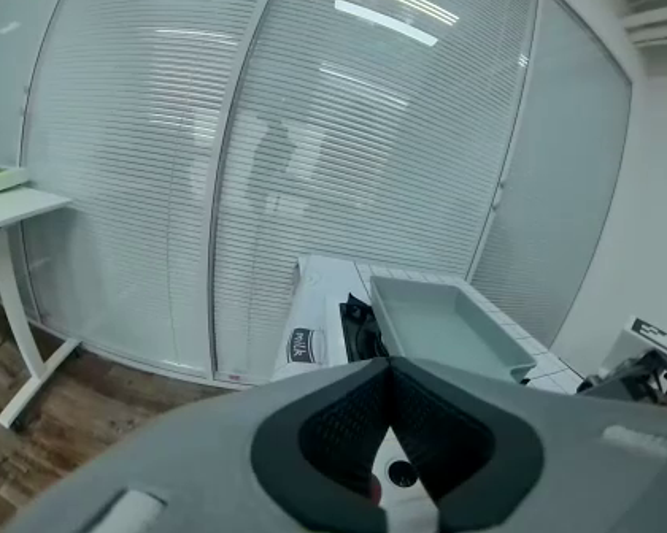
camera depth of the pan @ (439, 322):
32 cm
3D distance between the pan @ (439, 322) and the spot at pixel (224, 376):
114 cm
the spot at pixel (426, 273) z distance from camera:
86 cm
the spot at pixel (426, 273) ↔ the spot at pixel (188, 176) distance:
93 cm
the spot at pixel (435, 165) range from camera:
78 cm
